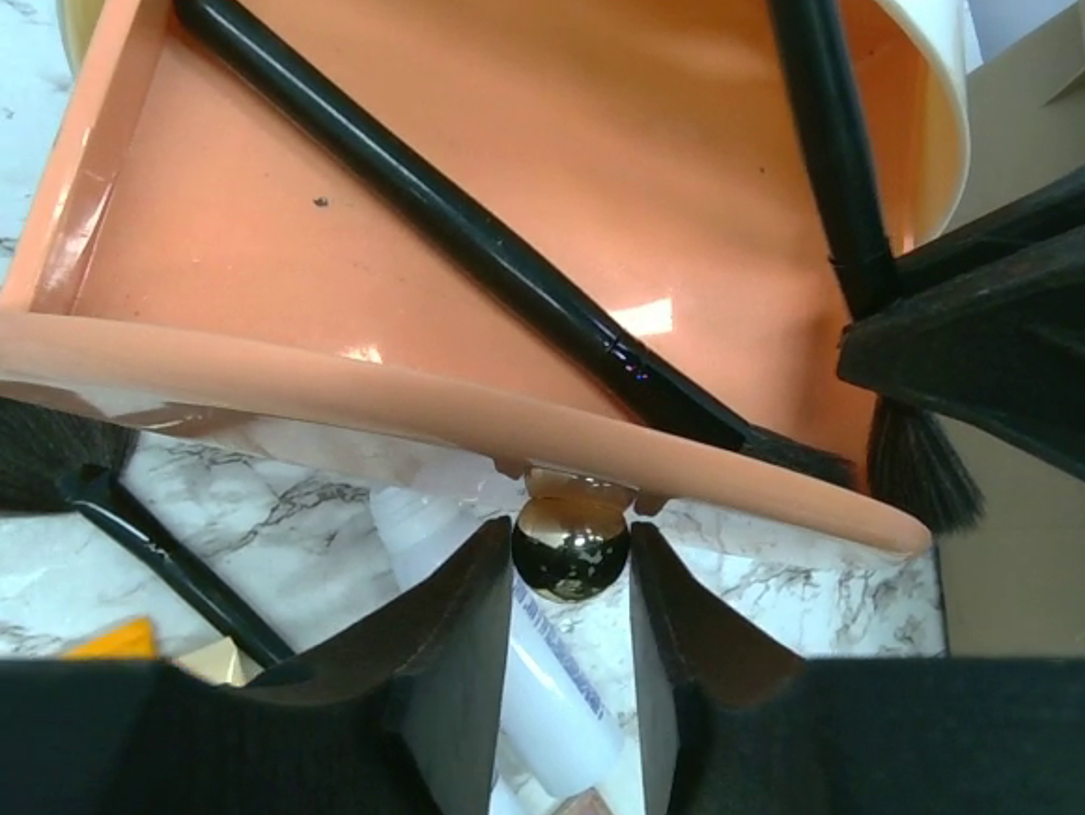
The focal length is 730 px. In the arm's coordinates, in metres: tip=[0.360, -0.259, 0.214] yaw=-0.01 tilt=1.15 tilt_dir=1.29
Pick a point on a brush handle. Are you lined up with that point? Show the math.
Brush handle: at (815, 60)
Spot straight below the gripper: (570, 537)
Offset right in the picture ≈ 0.011 m
Offset up in the picture ≈ 0.073 m
Picture right, in the arm's axes = (cos(yaw), sin(yaw)) = (cos(-0.01), sin(-0.01)) = (1.000, -0.010)
Picture up, in the arm's axes = (-sin(yaw), cos(yaw)) = (0.010, 1.000)
Move = offset right × picture right + offset up × picture up = 0.011 × (1.000, -0.010) + 0.073 × (0.010, 1.000) = (0.012, 0.073) m
Goal = tip + move = (0.360, -0.259) + (0.012, 0.073) = (0.372, -0.186) m
Distance to move = √(0.012² + 0.073²) = 0.074 m
Lined up (within 0.02 m)? 0.074 ≥ 0.02, so no
